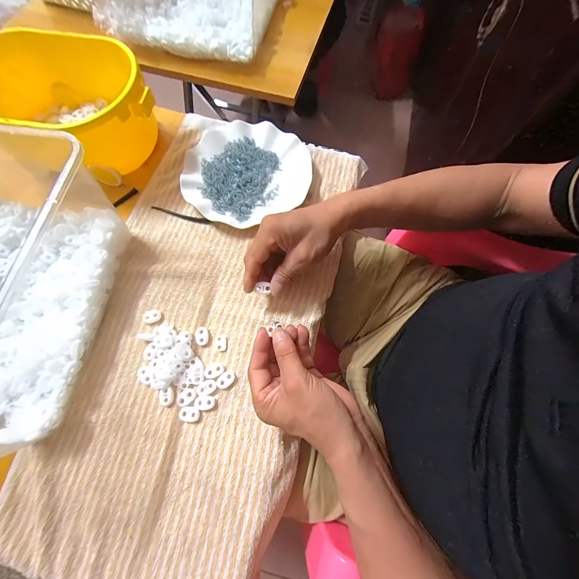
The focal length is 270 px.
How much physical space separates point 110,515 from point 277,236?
1.097 ft

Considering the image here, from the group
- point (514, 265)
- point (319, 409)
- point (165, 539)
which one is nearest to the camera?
point (319, 409)

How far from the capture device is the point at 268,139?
1.372 feet

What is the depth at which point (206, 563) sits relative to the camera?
263mm

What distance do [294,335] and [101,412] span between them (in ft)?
0.779

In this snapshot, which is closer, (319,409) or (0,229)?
(319,409)

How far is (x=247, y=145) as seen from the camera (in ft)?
1.363

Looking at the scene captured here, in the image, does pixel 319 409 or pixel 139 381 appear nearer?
pixel 319 409

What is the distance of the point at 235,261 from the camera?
368 mm

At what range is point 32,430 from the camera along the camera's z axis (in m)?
0.266

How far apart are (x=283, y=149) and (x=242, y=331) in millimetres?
284

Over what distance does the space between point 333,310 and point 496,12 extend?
598mm

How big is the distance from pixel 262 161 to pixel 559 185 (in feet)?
1.169

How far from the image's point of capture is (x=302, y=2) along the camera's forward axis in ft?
1.865

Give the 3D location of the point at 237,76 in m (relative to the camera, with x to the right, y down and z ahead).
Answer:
(-0.097, -0.395, 0.499)

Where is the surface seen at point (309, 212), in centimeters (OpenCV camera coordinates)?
(2.2, -8.5, 29.6)

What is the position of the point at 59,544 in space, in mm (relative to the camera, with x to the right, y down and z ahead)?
(-229, 254, 268)

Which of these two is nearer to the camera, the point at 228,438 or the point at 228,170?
the point at 228,438

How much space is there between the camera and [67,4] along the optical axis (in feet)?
1.792

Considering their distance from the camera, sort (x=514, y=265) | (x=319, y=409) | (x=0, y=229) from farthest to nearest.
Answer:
(x=514, y=265)
(x=0, y=229)
(x=319, y=409)

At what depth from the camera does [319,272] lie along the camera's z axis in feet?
1.217

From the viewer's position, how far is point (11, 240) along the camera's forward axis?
1.092 ft

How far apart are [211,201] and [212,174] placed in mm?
42
